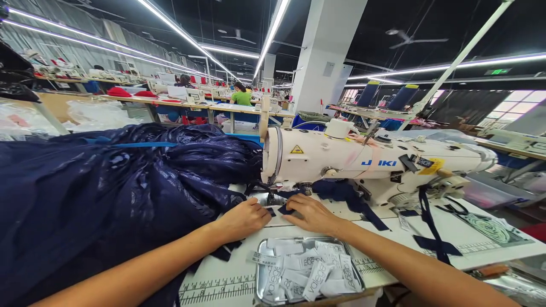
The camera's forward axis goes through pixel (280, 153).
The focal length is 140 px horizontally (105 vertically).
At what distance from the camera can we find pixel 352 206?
36.2cm

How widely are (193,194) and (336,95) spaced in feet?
10.498

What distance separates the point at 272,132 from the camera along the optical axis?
0.691 feet

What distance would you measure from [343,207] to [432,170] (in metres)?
0.219

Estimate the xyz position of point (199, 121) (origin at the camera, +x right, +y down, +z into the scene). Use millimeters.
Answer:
(-1693, -903, 2841)

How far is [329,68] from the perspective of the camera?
221.0 centimetres

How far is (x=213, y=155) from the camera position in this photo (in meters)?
0.327

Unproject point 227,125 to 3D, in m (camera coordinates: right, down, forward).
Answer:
(-0.985, -0.694, 2.539)

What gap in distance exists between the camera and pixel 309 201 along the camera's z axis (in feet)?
0.958

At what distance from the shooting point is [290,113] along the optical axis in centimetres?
203.5

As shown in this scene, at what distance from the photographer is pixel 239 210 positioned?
24.8 cm

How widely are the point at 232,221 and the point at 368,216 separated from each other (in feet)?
1.087

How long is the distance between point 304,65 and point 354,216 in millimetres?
2834

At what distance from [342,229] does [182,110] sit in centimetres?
228.8

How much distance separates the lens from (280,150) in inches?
7.83

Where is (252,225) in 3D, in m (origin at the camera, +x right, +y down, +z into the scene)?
(-0.046, 0.163, 0.231)

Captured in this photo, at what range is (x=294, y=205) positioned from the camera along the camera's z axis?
0.968 ft

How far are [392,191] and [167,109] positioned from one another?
241.0 cm
